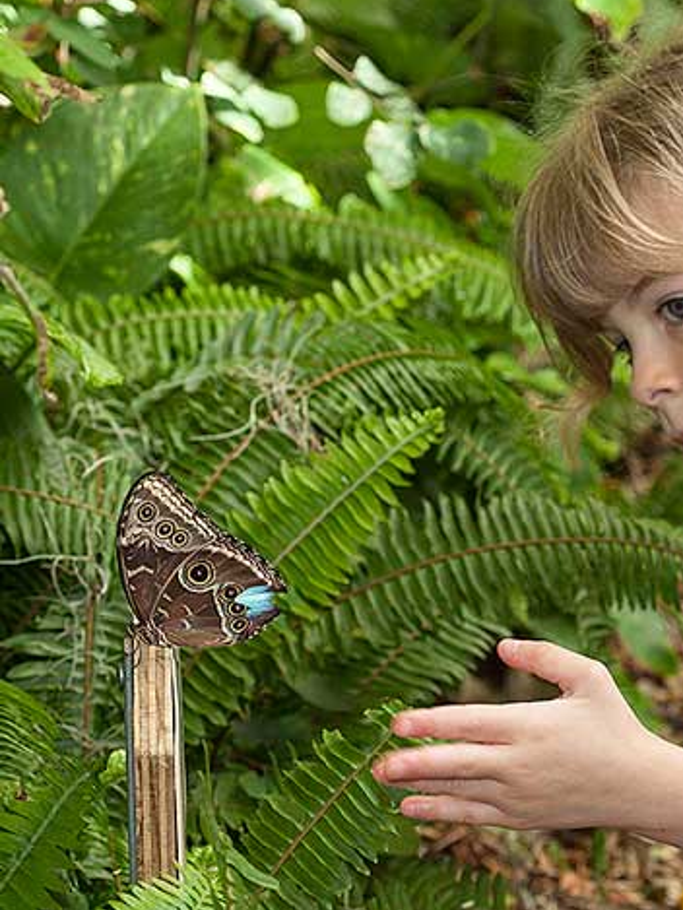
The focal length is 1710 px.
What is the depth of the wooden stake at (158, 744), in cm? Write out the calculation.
Opposite edges: (152, 645), (158, 879)
Actual size ~ 23.0 cm
Apparent size = sqrt((158 - 152)**2 + (879 - 645)**2) = 234 px
Depth = focal length * actual size / apparent size = 1710 * 23.0 / 234 = 168.1 cm
